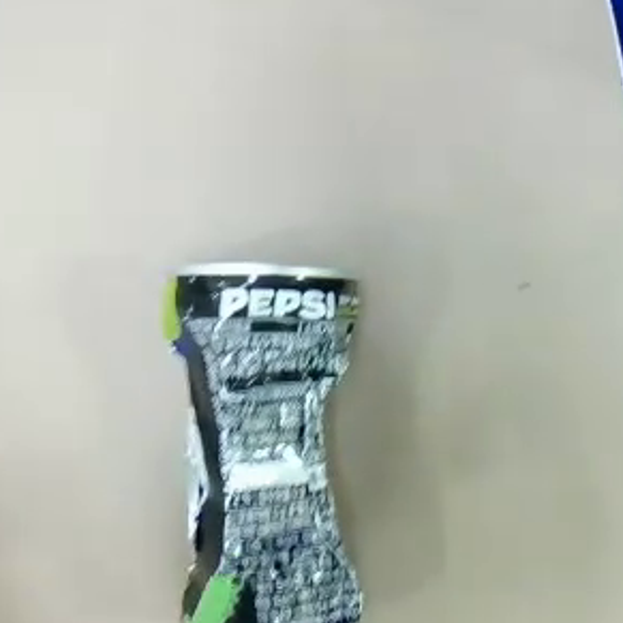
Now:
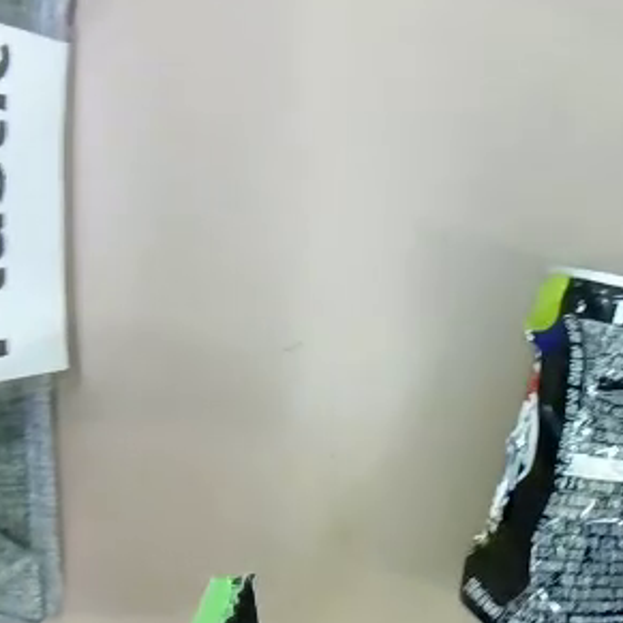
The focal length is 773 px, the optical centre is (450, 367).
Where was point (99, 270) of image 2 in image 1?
out of view
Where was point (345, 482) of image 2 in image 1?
[54, 537]
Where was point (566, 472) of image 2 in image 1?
[228, 488]
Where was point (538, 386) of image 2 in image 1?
[192, 399]
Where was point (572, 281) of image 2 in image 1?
[183, 280]
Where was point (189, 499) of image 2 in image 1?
out of view
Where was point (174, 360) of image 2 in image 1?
out of view
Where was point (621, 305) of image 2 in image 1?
[226, 295]
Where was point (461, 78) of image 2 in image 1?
[72, 92]
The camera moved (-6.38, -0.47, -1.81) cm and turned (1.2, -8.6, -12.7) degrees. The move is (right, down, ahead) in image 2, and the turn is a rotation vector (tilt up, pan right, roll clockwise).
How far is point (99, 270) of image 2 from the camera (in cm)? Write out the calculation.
Same point in image 1: out of view, so can't triangulate
Depth ≈ 23.4 cm
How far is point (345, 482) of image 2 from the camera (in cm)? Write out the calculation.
Same point in image 1: (54, 537)
Lens distortion: too large to triangulate
Depth ≈ 24.6 cm
